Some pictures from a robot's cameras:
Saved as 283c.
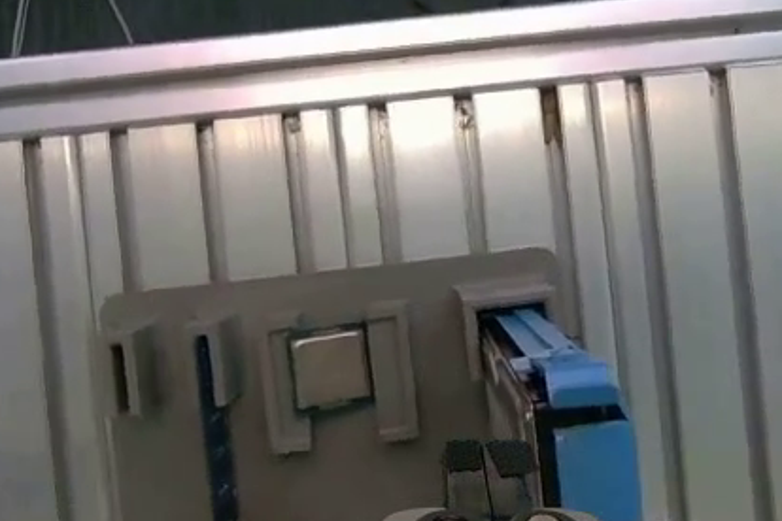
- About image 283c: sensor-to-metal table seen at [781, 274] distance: 35.0 cm
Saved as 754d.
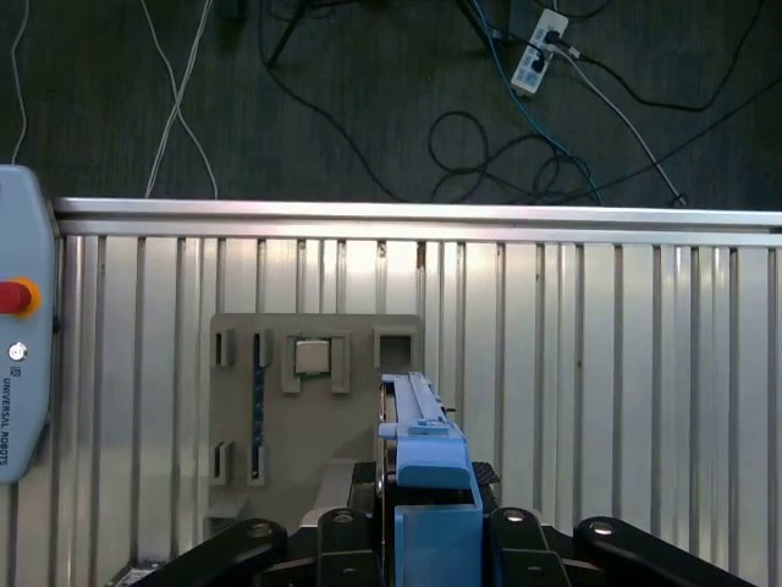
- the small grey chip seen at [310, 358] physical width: 3.2 cm
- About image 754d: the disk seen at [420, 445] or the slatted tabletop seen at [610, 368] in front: the disk
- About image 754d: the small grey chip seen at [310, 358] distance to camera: 46.4 cm
